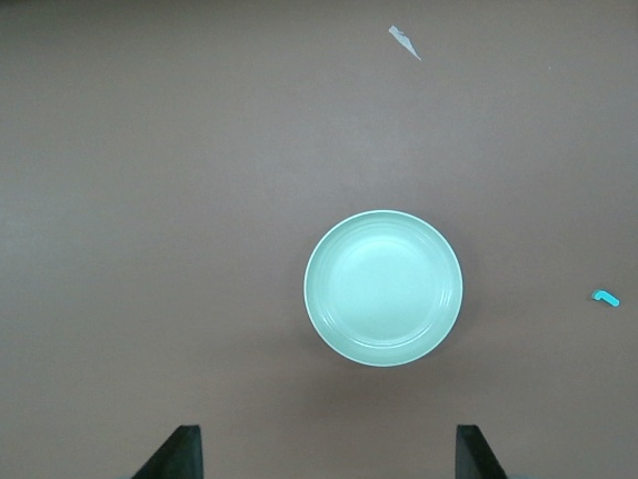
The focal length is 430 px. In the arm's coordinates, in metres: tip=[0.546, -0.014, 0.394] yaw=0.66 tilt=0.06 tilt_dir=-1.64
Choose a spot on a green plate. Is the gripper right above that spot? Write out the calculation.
Green plate: pixel (382, 287)
Where the gripper would land: (361, 278)
Offset right in the picture ≈ 0.026 m
Offset up in the picture ≈ -0.012 m
Picture right, in the arm's axes = (cos(yaw), sin(yaw)) = (cos(0.66), sin(0.66)) = (0.790, 0.613)
Picture up, in the arm's axes = (-sin(yaw), cos(yaw)) = (-0.613, 0.790)
Move = offset right * picture right + offset up * picture up = 0.026 * (0.790, 0.613) + (-0.012) * (-0.613, 0.790) = (0.028, 0.006) m
Goal = tip + move = (0.546, -0.014) + (0.028, 0.006) = (0.574, -0.008) m
Length of the move = sqrt(0.028^2 + 0.006^2) = 0.029 m
Lined up (within 0.02 m)? 0.029 >= 0.02, so no
